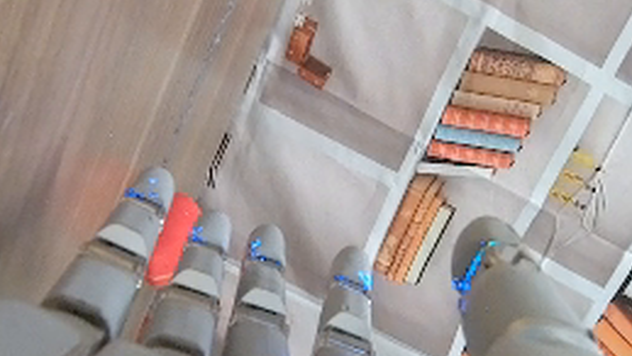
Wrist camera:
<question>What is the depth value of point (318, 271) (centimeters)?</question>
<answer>68.6</answer>
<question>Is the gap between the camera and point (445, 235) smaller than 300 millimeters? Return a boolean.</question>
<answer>false</answer>
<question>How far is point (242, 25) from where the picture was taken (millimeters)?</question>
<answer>459</answer>
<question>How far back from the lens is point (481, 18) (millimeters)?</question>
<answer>634</answer>
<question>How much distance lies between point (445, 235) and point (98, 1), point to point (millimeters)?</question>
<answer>558</answer>
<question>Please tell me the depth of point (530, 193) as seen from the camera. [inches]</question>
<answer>26.3</answer>
